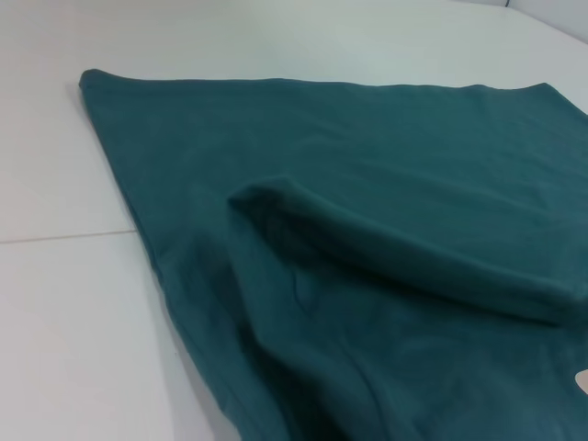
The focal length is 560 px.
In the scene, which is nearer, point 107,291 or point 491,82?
point 107,291

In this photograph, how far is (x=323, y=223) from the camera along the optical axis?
305 millimetres

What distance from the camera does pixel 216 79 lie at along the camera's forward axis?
52.0 centimetres

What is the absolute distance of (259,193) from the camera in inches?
12.23

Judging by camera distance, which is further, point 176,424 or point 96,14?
point 96,14

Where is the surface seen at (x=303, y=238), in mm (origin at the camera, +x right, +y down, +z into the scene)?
(9, 8, 317)

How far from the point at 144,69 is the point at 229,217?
249 mm

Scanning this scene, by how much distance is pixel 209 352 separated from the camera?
252mm

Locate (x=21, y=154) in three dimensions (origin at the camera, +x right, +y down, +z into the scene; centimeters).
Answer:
(-16.9, -4.4, 36.0)

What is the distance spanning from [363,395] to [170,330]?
0.093 m

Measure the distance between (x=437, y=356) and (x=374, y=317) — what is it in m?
0.037

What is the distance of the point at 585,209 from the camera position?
443 mm

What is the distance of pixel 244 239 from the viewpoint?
0.315m

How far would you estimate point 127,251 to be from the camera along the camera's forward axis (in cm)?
30.3

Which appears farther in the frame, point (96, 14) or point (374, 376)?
point (96, 14)

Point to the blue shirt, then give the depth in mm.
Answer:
[367, 184], 411 mm

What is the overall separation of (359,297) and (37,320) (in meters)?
0.159

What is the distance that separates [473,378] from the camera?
27.0 centimetres
